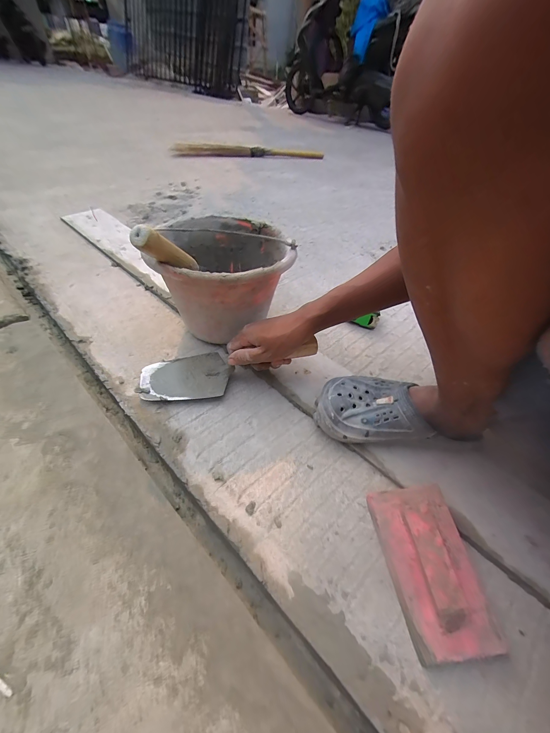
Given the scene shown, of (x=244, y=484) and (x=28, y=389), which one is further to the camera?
(x=28, y=389)

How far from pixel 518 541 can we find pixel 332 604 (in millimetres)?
233

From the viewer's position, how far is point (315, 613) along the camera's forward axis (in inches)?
11.36

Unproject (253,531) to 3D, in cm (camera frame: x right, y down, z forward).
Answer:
(-2.5, 19.4, 33.7)

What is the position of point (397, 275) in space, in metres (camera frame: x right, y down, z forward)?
(0.168, -0.125, 0.394)

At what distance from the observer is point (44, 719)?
21.6 cm

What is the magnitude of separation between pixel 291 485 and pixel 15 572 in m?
0.292

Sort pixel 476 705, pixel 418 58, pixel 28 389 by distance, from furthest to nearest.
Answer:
pixel 28 389 > pixel 476 705 > pixel 418 58

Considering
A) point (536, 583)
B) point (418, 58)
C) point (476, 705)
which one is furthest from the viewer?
point (536, 583)

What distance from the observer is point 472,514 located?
14.17 inches

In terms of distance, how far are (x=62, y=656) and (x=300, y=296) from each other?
0.649 meters

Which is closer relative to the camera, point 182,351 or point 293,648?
point 293,648

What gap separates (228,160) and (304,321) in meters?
1.530

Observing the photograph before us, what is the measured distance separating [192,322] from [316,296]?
1.056 feet

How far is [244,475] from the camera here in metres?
0.380

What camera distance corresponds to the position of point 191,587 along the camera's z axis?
0.282 meters

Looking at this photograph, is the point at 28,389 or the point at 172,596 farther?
the point at 28,389

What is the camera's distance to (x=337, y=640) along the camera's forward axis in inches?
10.86

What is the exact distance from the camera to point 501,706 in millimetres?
254

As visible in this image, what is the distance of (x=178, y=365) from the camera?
47.8cm

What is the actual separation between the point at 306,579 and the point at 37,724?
234mm

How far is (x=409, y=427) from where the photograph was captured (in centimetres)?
38.2

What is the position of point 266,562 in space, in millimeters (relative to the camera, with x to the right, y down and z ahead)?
(-9, 217, 317)
